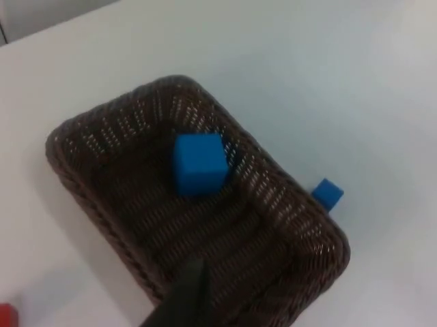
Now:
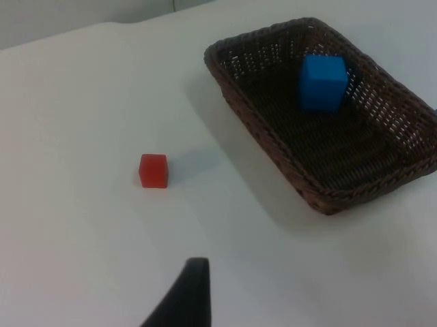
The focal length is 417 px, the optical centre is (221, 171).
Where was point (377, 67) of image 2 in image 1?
[258, 148]
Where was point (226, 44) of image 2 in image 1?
[75, 126]
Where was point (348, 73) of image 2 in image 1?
[227, 148]
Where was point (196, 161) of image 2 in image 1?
[54, 289]
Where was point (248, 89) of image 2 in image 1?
[113, 170]
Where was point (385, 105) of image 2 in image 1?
[269, 191]
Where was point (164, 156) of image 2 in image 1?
[7, 305]
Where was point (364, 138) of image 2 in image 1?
[250, 227]
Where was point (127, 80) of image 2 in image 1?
out of view
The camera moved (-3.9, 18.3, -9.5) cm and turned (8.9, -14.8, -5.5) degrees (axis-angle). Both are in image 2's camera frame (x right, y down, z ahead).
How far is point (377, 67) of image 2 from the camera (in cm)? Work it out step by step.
In image 1: (258, 148)
Lens distortion: small
Corrected for the turn = (258, 148) rotated by (-8.9, 14.8, 5.5) degrees = (371, 223)
Shift in y = 223 − 67 = 156 px
Pixels from centre = 223 − 171 = 52 px
Depth = (focal length × move down − pixels from centre × move ahead) / shift = (417 × 18.3 − 52 × (-9.5)) / 156 = (7631.1 − (-494)) / 156 = 8125.1 / 156 = 52.1 cm
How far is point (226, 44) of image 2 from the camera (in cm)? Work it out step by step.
In image 1: (75, 126)
Lens distortion: small
Corrected for the turn = (75, 126) rotated by (-8.9, 14.8, 5.5) degrees = (190, 184)
Shift in y = 184 − 44 = 140 px
Pixels from centre = 184 − 171 = 13 px
Depth = (focal length × move down − pixels from centre × move ahead) / shift = (417 × 18.3 − 13 × (-9.5)) / 140 = (7631.1 − (-123.5)) / 140 = 7754.6 / 140 = 55.4 cm
